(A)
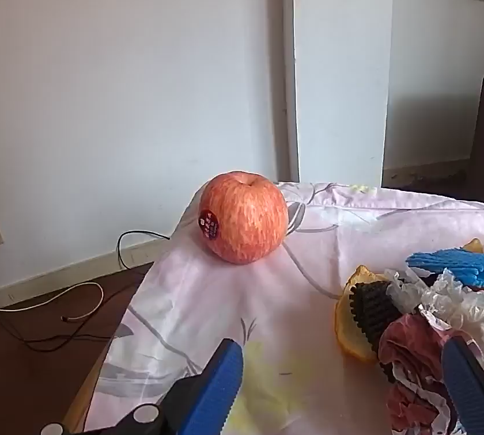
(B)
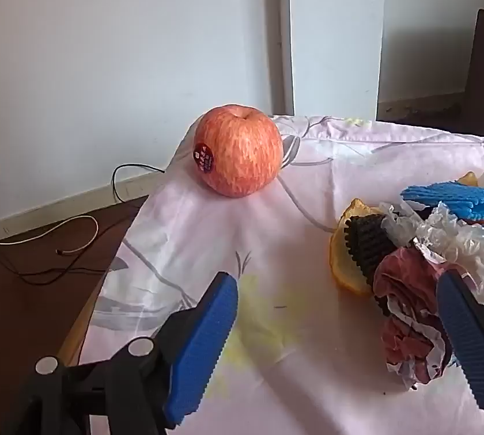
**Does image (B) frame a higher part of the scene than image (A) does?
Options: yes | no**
no

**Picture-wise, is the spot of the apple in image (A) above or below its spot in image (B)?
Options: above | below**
below

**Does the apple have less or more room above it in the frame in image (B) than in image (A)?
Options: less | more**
less

